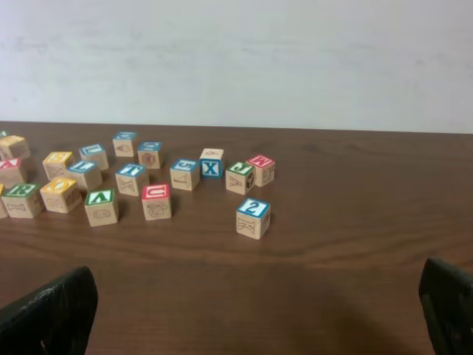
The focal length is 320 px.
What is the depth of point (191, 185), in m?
0.428
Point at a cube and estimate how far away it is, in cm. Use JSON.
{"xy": [252, 211], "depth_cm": 34.5}
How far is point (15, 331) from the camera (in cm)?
6.3
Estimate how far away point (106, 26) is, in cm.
53.5
